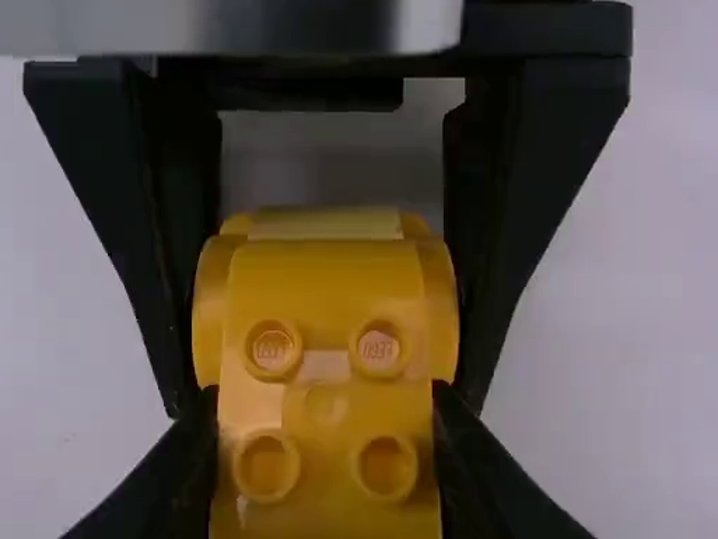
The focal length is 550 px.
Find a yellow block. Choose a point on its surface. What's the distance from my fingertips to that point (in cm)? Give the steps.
Where the fingertips would meet: at (331, 414), depth ≈ 9.5 cm
Yellow block: at (324, 311), depth ≈ 8.3 cm
Ahead = object depth - fingertip depth = 8.3 - 9.5 = -1.2 cm
Right of the fingertips ≈ -0.1 cm
Down from the fingertips ≈ -2.0 cm
Total distance = √(ahead² + right² + down²) = √((-1.2)² + (-0.1)² + (-2.0)²) = 2.3 cm
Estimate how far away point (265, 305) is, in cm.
8.4
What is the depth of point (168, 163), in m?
0.105
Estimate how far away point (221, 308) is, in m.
0.095
